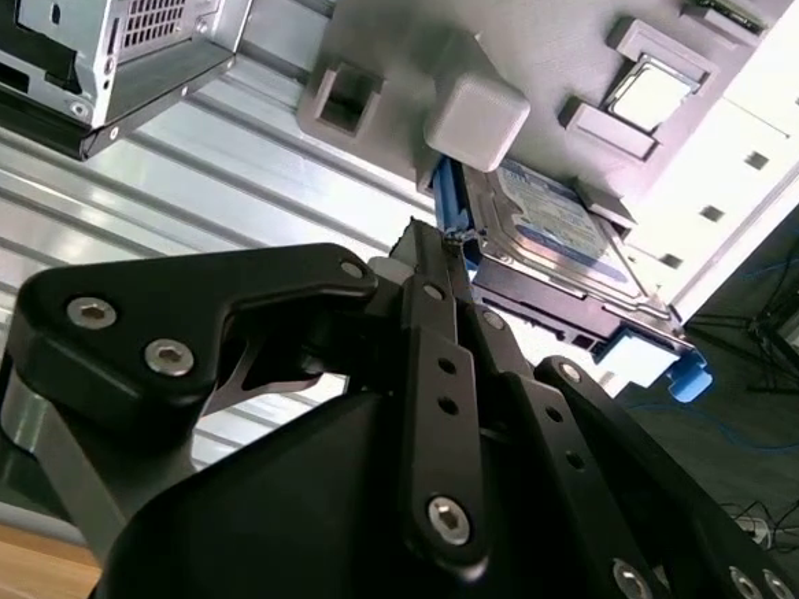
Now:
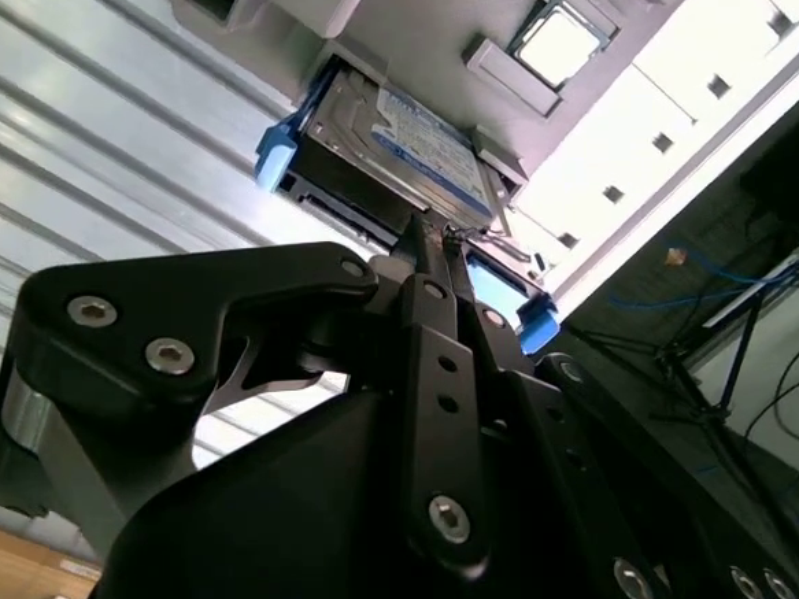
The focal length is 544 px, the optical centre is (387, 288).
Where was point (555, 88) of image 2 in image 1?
[649, 132]
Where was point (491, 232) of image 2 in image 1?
[632, 298]
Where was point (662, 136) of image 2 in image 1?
[756, 154]
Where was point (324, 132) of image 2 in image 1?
[489, 245]
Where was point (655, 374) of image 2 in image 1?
[751, 347]
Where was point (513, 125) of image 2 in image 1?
[613, 171]
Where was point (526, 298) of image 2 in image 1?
[676, 355]
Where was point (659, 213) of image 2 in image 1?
[761, 224]
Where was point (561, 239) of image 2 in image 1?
[663, 260]
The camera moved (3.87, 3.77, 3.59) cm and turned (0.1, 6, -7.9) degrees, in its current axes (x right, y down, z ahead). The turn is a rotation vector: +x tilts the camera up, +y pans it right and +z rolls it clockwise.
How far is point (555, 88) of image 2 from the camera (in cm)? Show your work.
Match in image 1: (649, 132)
Lens distortion: small
Corrected for the turn = (649, 132) rotated by (-0.1, -6, 7.9) degrees = (600, 172)
Shift in y = 172 - 88 = 84 px
Pixels from centre = 172 - 288 = -116 px
Depth = (focal length * move down - pixels from centre * move ahead) / shift = (544 * 3.77 - (-116) * 3.59) / 84 = (2050.88 - (-416.44)) / 84 = 2467.32 / 84 = 29.4 cm
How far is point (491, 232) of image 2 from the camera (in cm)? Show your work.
Match in image 1: (632, 298)
Lens distortion: small
Corrected for the turn = (632, 298) rotated by (-0.1, -6, 7.9) degrees = (563, 327)
Shift in y = 327 - 232 = 95 px
Pixels from centre = 327 - 288 = 39 px
Depth = (focal length * move down - pixels from centre * move ahead) / shift = (544 * 3.77 - 39 * 3.59) / 95 = (2050.88 - 140.01) / 95 = 1910.87 / 95 = 20.1 cm
